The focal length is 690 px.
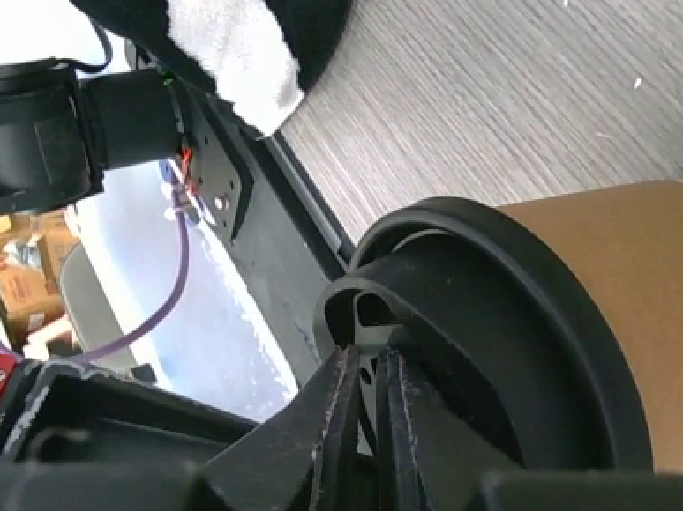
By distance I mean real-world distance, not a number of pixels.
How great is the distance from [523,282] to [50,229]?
149.03 inches

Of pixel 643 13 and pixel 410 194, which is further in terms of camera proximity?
pixel 410 194

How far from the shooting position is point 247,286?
49.6 centimetres

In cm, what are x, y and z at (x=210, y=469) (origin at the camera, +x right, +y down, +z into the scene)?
(-1.6, 2.6, 8.3)

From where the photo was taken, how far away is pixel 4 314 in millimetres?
3875

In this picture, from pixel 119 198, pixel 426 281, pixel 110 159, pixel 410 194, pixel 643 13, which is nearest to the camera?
pixel 426 281

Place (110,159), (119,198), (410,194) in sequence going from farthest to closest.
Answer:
(119,198), (110,159), (410,194)

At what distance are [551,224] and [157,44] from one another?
223 millimetres

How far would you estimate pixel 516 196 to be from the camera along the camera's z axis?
24.6cm

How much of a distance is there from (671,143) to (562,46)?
4.7 cm

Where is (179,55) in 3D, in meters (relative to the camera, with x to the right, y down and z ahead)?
(-0.070, -0.087, 0.307)

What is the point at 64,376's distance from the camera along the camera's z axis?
0.134 meters

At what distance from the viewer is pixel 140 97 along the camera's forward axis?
1.517 feet

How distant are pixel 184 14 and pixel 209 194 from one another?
0.211 metres

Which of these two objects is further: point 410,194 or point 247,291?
point 247,291

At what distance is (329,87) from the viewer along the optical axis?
1.097 feet

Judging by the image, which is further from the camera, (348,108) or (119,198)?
(119,198)

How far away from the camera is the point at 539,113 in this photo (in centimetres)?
22.7

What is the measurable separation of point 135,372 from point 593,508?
888 millimetres

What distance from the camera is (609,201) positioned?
15.0cm

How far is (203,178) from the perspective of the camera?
49.4 cm

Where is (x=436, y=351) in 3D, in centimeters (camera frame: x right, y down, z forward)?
(1.7, 1.7, 12.0)
